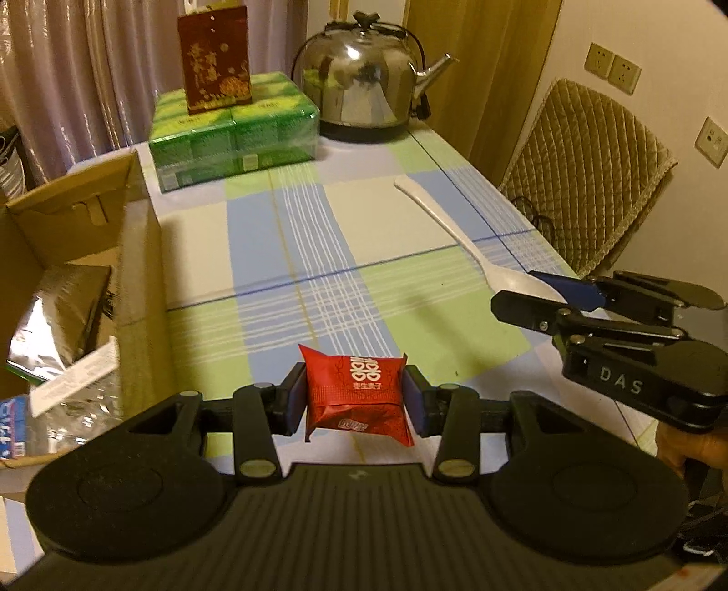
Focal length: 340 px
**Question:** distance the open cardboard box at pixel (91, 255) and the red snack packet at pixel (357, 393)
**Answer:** 44.5 cm.

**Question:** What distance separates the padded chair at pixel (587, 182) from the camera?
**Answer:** 71.5 cm.

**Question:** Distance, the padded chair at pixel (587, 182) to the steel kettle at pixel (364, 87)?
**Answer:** 62.7 cm.

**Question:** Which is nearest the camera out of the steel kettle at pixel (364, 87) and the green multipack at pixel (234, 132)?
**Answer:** The green multipack.

